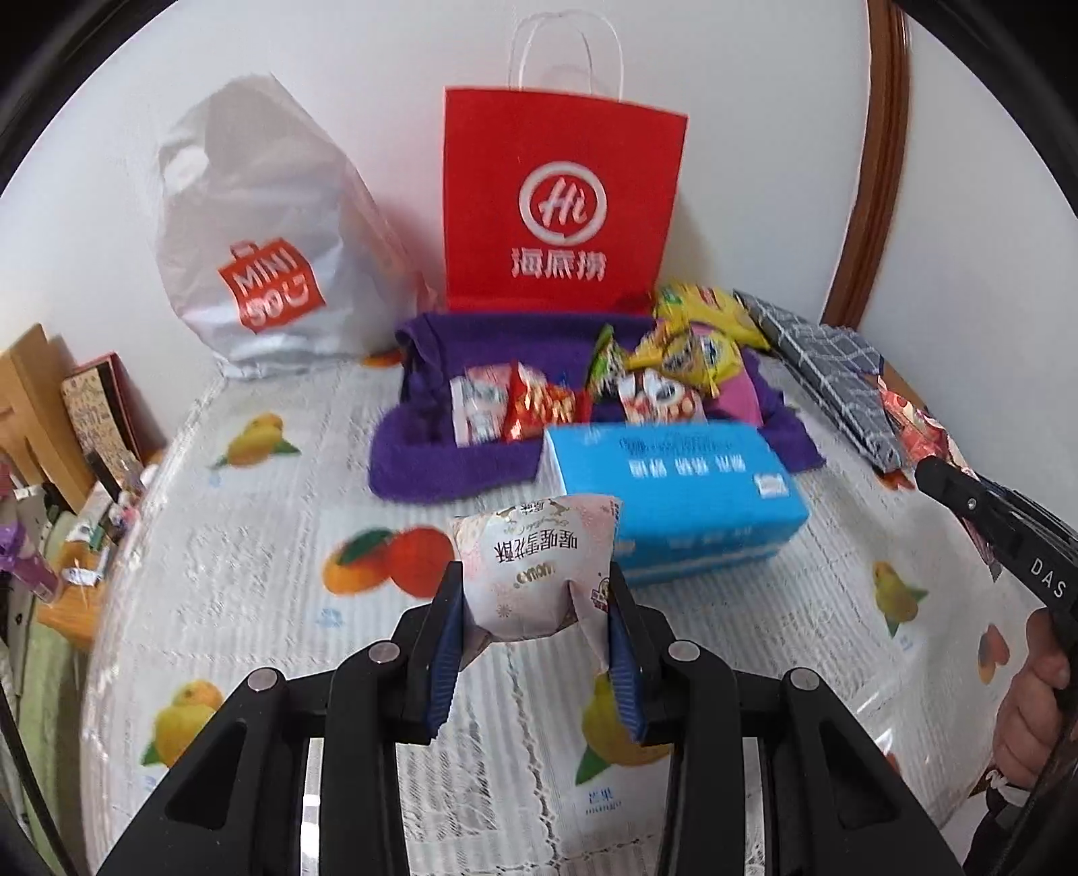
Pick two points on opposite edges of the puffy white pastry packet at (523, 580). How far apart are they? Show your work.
Real span ~ 3.8 cm
Edge pixels: (463, 578), (608, 583)
Apparent span = sqrt((608 - 463)**2 + (583 - 578)**2) = 145 px
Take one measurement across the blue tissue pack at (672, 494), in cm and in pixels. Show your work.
Real span ~ 9.4 cm
Edge pixels: (671, 424), (674, 579)
Apparent span = sqrt((674 - 671)**2 + (579 - 424)**2) = 155 px
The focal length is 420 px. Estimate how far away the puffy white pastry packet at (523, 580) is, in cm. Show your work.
Depth = focal length * real span / apparent span = 420 * 3.8 / 145 = 11.0 cm
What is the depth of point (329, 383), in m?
0.359
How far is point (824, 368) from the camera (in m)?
0.386
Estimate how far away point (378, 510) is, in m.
0.261
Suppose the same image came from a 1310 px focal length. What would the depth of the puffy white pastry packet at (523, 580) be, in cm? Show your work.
Depth = focal length * real span / apparent span = 1310 * 3.8 / 145 = 34.3 cm
